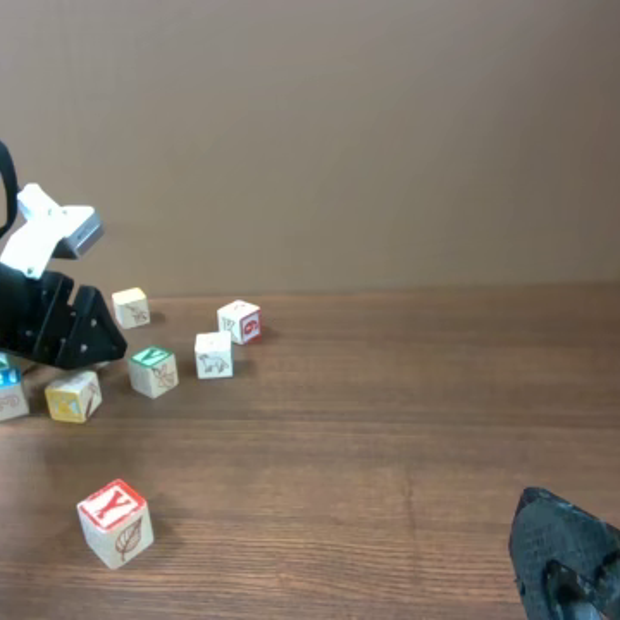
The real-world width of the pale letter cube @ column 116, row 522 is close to 0.038 m.
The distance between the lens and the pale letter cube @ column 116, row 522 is 0.305 m.
